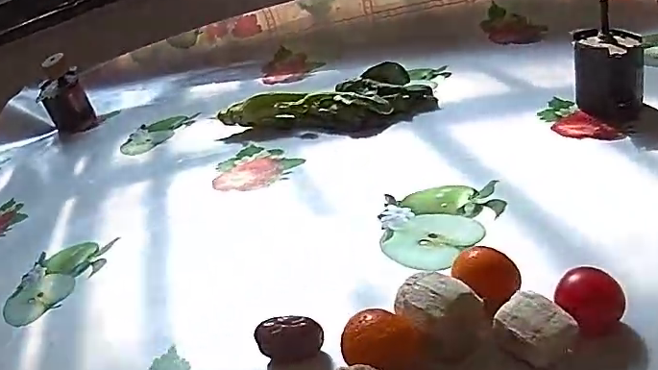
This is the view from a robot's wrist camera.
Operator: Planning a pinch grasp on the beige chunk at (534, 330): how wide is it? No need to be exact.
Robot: 33 mm
